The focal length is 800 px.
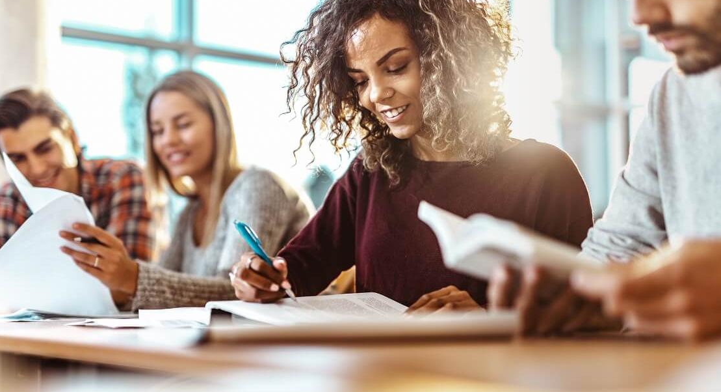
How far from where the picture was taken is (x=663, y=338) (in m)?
0.71

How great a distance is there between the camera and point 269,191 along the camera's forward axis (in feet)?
6.76

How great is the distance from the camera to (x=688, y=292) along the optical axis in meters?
0.61

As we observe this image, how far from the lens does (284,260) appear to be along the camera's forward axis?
1456 mm

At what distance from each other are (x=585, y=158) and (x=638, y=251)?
542 centimetres

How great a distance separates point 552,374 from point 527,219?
37.0 inches

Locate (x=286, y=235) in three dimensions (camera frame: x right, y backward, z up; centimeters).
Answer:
(-20, -212, -10)

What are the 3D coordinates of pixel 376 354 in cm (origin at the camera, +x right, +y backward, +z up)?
(1, -67, -13)

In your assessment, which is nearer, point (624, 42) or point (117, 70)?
point (117, 70)

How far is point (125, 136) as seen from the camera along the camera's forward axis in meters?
3.88

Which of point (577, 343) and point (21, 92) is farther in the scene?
point (21, 92)

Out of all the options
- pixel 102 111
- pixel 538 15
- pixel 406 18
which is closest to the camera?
pixel 406 18

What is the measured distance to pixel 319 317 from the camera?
104 centimetres

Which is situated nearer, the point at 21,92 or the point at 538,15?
the point at 21,92

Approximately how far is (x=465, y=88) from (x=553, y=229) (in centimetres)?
31

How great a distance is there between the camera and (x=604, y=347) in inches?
27.7

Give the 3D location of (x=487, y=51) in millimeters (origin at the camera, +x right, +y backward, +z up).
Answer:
(243, -1526, 275)

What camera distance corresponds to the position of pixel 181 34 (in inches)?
162

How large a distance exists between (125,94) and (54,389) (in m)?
2.92

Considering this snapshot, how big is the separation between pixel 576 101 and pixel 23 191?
5.21 metres

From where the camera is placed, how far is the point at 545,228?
145 cm

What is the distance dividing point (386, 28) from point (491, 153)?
1.00 feet

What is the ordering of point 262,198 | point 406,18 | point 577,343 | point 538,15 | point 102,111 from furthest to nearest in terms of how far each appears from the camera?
point 538,15 → point 102,111 → point 262,198 → point 406,18 → point 577,343
